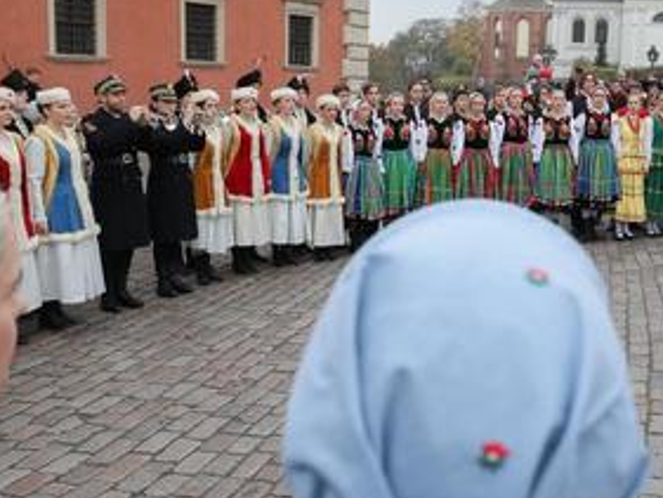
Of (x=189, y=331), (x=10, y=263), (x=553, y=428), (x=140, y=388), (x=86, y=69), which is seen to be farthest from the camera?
(x=86, y=69)

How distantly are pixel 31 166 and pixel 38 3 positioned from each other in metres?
10.1

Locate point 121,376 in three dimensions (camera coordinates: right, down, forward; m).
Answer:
(-1.43, 0.88, 6.62)

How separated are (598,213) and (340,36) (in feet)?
41.1

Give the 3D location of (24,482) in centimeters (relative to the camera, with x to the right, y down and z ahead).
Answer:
(-154, 119, 497)

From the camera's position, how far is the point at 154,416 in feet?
19.1

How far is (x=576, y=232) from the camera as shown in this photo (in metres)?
12.2

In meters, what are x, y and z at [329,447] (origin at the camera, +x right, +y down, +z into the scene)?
(0.00, 0.22, 1.00)

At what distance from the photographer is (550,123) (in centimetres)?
1155

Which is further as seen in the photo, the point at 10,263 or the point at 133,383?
the point at 133,383

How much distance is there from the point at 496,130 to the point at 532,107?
82.3 inches

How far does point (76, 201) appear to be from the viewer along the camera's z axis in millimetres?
7973

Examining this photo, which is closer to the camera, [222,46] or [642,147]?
[642,147]

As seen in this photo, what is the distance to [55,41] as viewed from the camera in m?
17.1

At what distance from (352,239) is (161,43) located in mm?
8986

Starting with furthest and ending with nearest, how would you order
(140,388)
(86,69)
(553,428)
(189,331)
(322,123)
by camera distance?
(86,69), (322,123), (189,331), (140,388), (553,428)

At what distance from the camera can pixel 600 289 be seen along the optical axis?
107cm

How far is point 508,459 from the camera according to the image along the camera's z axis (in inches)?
36.7

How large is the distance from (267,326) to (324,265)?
2717 millimetres

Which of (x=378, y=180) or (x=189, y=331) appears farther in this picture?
(x=378, y=180)

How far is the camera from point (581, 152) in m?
11.7

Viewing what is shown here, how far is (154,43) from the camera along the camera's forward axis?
18.6 meters

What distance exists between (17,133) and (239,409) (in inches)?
142
